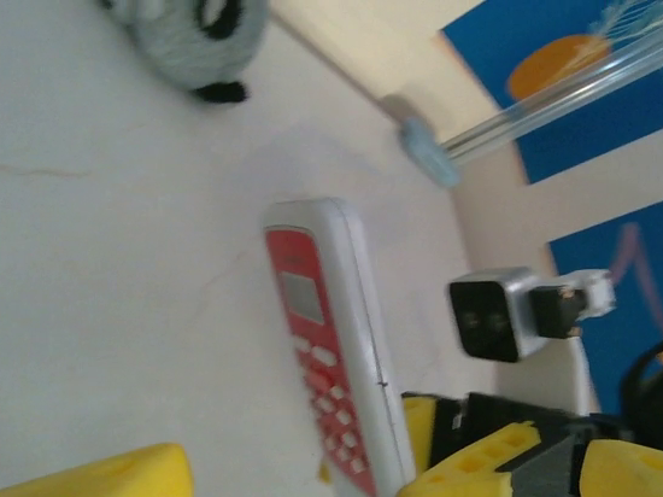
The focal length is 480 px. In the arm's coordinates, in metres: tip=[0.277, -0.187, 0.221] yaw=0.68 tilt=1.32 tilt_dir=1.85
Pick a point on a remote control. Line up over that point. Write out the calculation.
Remote control: pixel (320, 362)
Where the gripper would land: left of the picture
Offset right in the picture ≈ 0.031 m
Offset up in the picture ≈ 0.051 m
Picture right, in the arm's axes = (cos(yaw), sin(yaw)) = (cos(0.68), sin(0.68)) = (0.778, 0.629)
Picture up, in the arm's axes = (-sin(yaw), cos(yaw)) = (-0.629, 0.778)
Move = offset right * picture right + offset up * picture up = 0.031 * (0.778, 0.629) + 0.051 * (-0.629, 0.778) = (-0.008, 0.059) m
New position = tip + move = (0.277, -0.187) + (-0.008, 0.059) = (0.269, -0.128) m
Length of the move = sqrt((-0.008)^2 + 0.059^2) = 0.060 m
Lined up before the move (within 0.02 m)? 0.060 >= 0.02, so no
